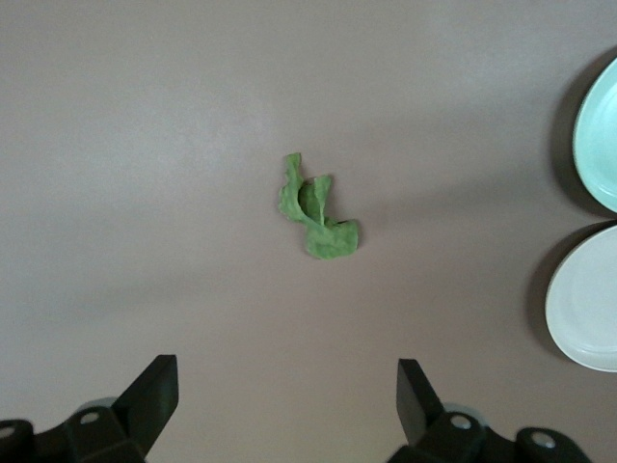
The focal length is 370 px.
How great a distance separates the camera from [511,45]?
397 millimetres

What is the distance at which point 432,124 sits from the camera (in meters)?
0.421

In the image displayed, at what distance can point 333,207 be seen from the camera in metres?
0.451

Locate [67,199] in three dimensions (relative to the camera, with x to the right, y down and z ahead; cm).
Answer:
(-30.1, -4.5, 45.8)

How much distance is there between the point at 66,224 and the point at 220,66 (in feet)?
0.906

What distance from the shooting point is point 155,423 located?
0.132 metres

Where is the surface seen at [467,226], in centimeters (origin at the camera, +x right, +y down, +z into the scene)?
(18.8, -1.1, 45.1)

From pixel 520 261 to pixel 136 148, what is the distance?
0.485 metres

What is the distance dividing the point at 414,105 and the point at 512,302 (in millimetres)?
277

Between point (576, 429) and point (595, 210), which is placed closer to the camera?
point (595, 210)

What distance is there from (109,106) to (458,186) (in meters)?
0.416

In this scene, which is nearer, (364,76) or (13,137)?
(364,76)

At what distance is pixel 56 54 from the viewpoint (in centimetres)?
41.4

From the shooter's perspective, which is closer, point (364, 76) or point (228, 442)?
point (364, 76)

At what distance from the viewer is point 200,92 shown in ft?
1.379

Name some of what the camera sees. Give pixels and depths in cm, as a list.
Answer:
- beige-pink plate (589, 298): 46.2 cm

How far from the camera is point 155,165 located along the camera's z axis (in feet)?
1.457

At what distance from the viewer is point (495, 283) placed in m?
0.469
